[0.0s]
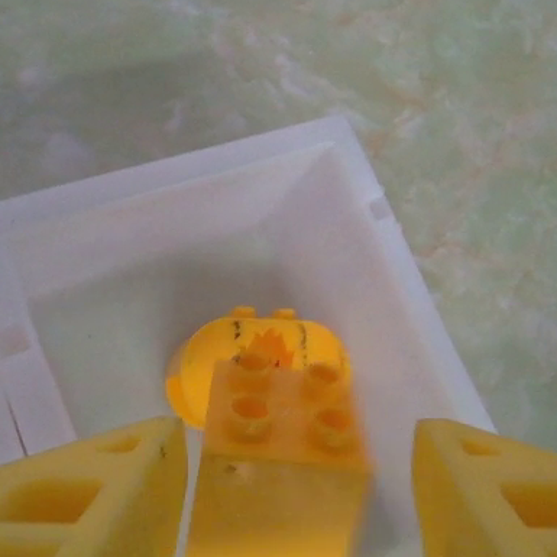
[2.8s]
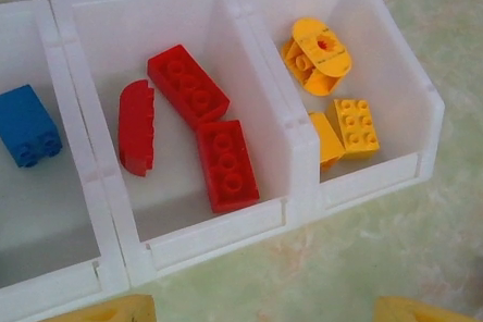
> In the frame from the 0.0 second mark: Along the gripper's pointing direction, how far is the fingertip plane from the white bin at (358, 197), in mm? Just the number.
97
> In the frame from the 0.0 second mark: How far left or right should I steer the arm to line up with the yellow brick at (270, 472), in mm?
4 left
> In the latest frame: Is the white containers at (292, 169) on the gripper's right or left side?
right
